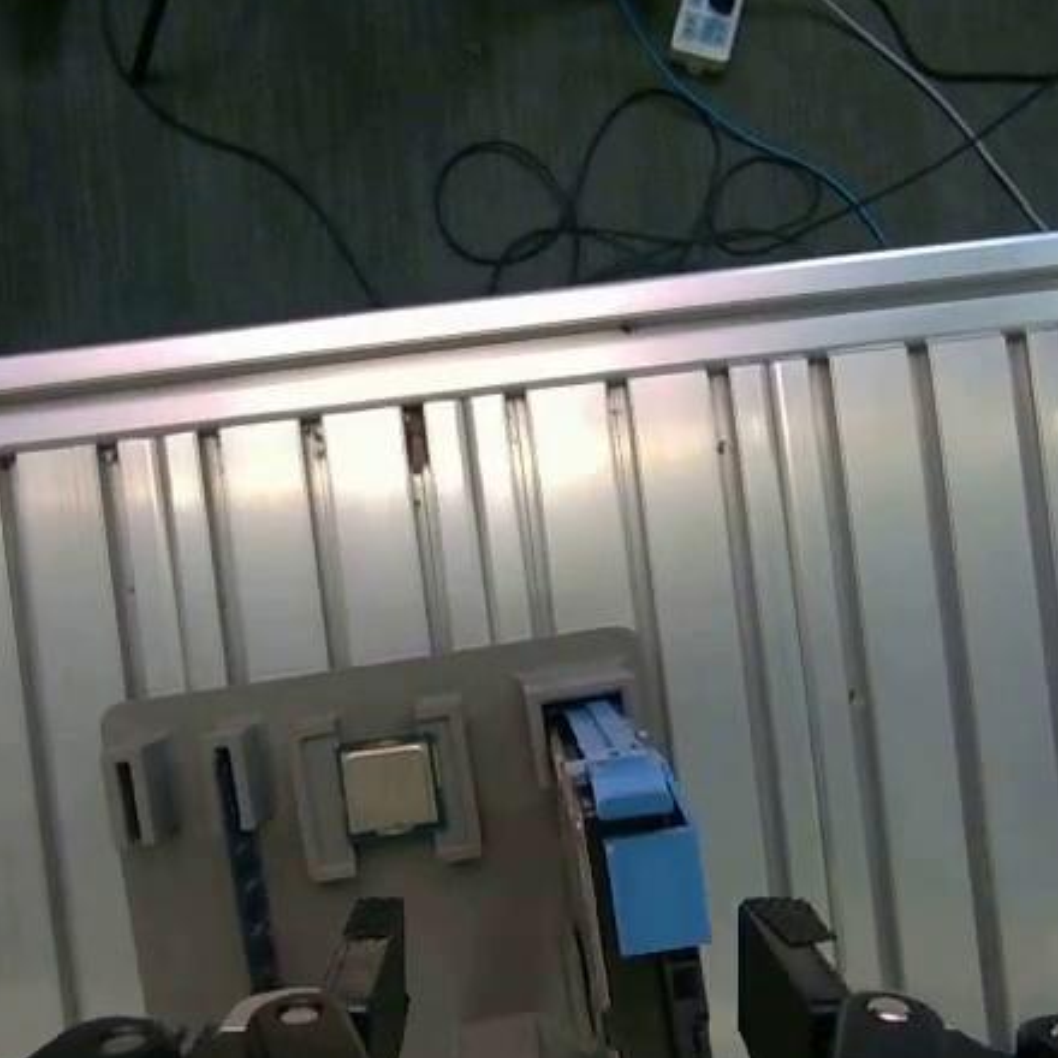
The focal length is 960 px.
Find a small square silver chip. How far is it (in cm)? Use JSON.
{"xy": [388, 789], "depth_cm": 34.8}
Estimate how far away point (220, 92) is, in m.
1.211
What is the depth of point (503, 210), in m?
1.215
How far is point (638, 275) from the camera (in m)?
1.219
